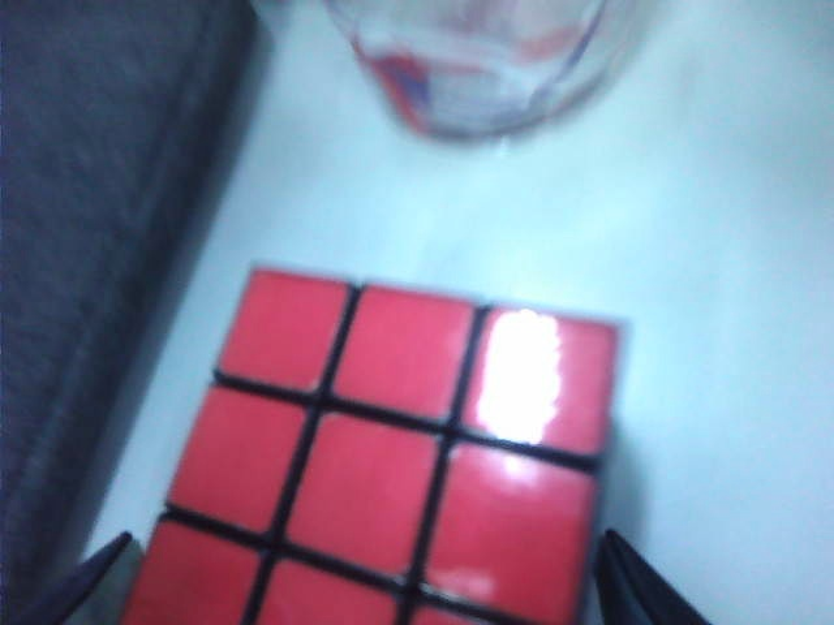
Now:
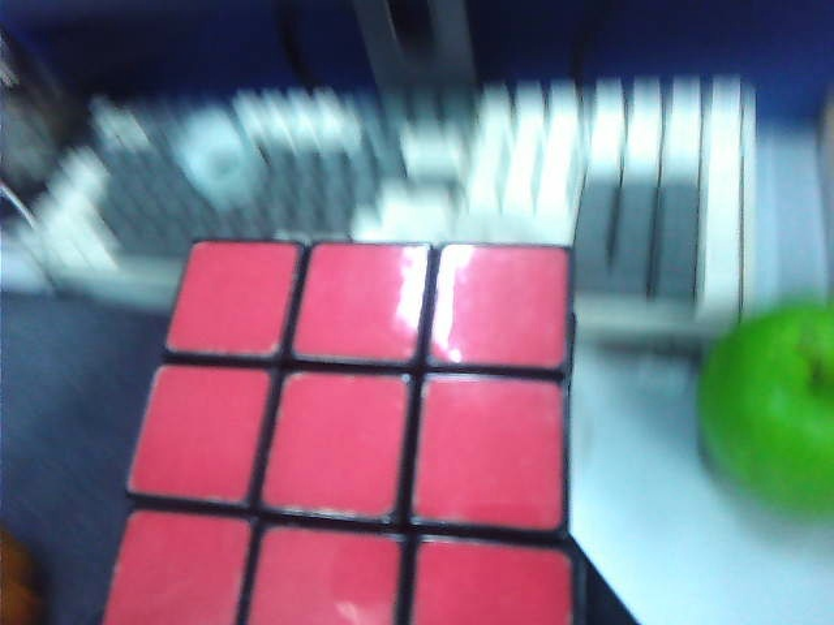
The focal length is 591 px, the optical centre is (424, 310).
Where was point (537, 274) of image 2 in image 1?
moved
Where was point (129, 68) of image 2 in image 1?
out of view
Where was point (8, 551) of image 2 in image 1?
out of view
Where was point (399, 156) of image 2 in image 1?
out of view
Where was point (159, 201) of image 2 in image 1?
out of view
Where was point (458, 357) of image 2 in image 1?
moved
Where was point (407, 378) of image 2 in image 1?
moved
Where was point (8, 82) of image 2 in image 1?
out of view
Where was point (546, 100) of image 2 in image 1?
out of view
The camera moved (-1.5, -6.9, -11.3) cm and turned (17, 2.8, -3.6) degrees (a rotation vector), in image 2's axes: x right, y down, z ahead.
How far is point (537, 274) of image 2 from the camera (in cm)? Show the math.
Same point in image 1: it moved, so can't triangulate
Depth ≈ 8.0 cm
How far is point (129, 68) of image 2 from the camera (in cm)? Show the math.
Same point in image 1: out of view, so can't triangulate
Depth ≈ 45.9 cm
